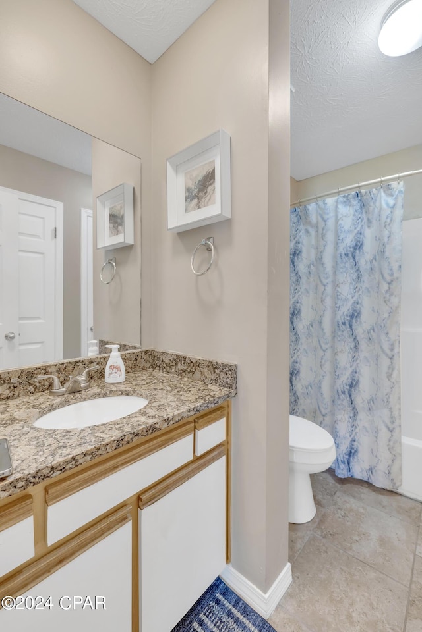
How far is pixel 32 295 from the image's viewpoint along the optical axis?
1167 mm

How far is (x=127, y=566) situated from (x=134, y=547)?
5 cm

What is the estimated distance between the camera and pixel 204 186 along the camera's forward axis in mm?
1208

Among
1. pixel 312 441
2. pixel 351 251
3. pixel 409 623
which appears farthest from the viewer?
pixel 351 251

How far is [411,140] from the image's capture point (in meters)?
2.05

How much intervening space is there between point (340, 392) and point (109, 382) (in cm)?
167

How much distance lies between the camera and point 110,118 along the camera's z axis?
1.37 m

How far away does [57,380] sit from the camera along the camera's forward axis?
3.72 feet

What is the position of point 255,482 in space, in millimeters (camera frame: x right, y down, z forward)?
(181, 678, 1124)

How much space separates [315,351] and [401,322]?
2.30 ft

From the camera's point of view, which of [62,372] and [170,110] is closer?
[62,372]

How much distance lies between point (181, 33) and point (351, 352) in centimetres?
215

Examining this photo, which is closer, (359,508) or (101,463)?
(101,463)

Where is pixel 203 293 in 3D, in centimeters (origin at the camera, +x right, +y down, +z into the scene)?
(-4, -10, 129)

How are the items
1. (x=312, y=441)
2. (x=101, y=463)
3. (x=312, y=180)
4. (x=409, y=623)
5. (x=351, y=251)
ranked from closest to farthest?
(x=101, y=463), (x=409, y=623), (x=312, y=441), (x=351, y=251), (x=312, y=180)

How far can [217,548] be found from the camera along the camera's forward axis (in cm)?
112

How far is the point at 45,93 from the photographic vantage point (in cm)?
115

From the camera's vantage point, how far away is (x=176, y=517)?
3.08 ft

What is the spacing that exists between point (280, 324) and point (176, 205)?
0.75 m

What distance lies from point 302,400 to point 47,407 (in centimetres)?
193

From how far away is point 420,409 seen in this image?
6.83ft

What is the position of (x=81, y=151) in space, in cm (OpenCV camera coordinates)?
(-60, -76, 128)

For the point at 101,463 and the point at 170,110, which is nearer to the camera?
the point at 101,463
